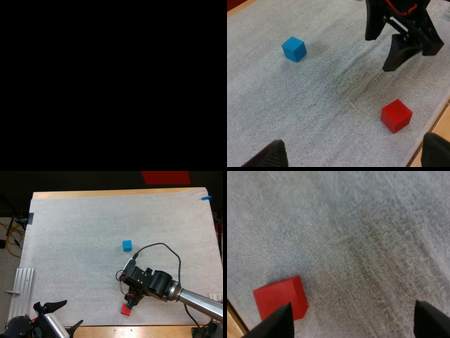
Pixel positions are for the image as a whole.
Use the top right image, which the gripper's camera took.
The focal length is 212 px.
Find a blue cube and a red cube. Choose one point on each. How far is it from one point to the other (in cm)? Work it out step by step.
Blue cube: pixel (293, 48), depth ~ 50.6 cm
Red cube: pixel (396, 115), depth ~ 38.0 cm
Gap across the image ~ 25.6 cm
Depth gap = 50.6 - 38.0 = 12.6 cm
Distance = sqrt(gap across the image**2 + depth gap**2) = sqrt(25.6**2 + 12.6**2) = 28.5 cm
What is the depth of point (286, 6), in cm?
69.4
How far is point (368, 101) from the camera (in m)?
0.450
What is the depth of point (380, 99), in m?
0.451
